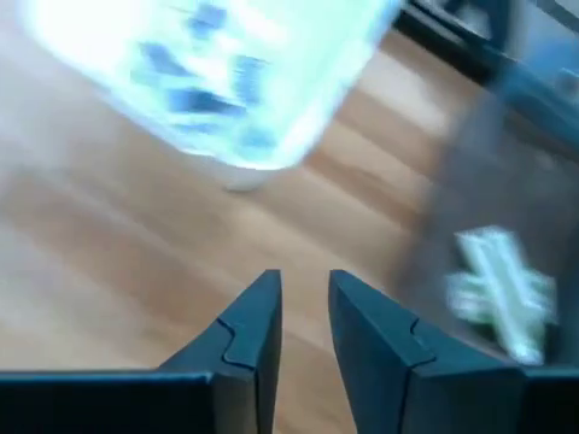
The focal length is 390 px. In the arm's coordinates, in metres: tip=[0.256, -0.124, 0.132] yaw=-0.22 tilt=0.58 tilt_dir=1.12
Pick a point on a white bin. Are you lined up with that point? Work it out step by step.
White bin: pixel (206, 72)
Where the gripper would land: (256, 291)
Offset right in the picture: about -0.037 m
Offset up in the picture: about 0.146 m
Picture right, in the arm's axes = (cos(yaw), sin(yaw)) = (cos(-0.22), sin(-0.22)) = (0.976, -0.218)
Picture up, in the arm's axes = (-sin(yaw), cos(yaw)) = (0.218, 0.976)
Move = offset right * picture right + offset up * picture up = -0.037 * (0.976, -0.218) + 0.146 * (0.218, 0.976) = (-0.004, 0.151) m
New position = tip + move = (0.256, -0.124) + (-0.004, 0.151) = (0.252, 0.027) m
Length of the move = sqrt((-0.004)^2 + 0.151^2) = 0.151 m
Lined up (within 0.02 m)? 0.151 >= 0.02, so no
